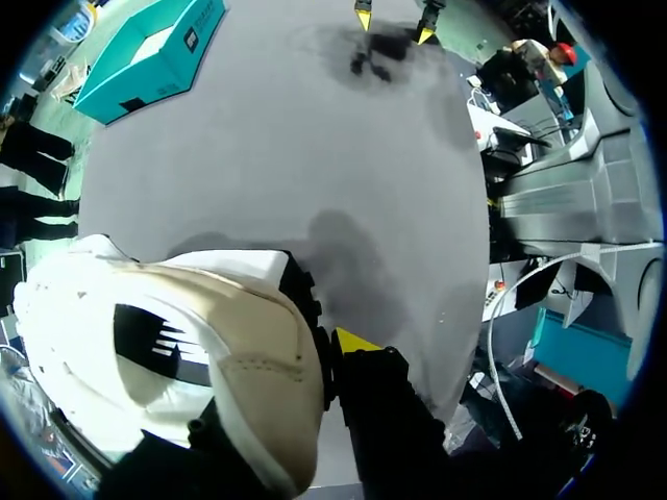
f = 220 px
Can you measure the spot at pixel (x=399, y=350) to the spot at pixel (x=159, y=134), in millimetres? Use a full sentence.
=> A string stretched from the spot at pixel (x=399, y=350) to the spot at pixel (x=159, y=134) would measure 629 millimeters.
How far into the scene is the spot at pixel (x=385, y=176), counting from the camera, in millimetres? Use a full sentence.
=> The estimated depth of the spot at pixel (x=385, y=176) from the camera is 344 millimeters.
the depth at the spot at pixel (x=400, y=247), in millimetres? Use a full sentence.
=> By my estimate, the spot at pixel (x=400, y=247) is 352 millimeters from the camera.
How far apart are the spot at pixel (x=400, y=247) and the spot at pixel (x=313, y=140) in real space, point to point, in millimetres? Use a full sentence.
=> The distance from the spot at pixel (x=400, y=247) to the spot at pixel (x=313, y=140) is 230 millimeters.
What's the depth to the spot at pixel (x=327, y=73), in millimetres? Use a full sentence.
=> The camera is separated from the spot at pixel (x=327, y=73) by 326 millimeters.
How far away does the spot at pixel (x=159, y=134) sit from the point where this was shot, in millimetres? Use a full sentence.
=> The distance between the lens and the spot at pixel (x=159, y=134) is 304 millimeters.
Are the camera and the spot at pixel (x=174, y=160) more than 200 millimeters apart? Yes or no?
=> Yes.
How far from the camera would you say the spot at pixel (x=399, y=350) is, in millimetres? Use a full sentence.
=> The distance between the lens and the spot at pixel (x=399, y=350) is 361 millimeters.
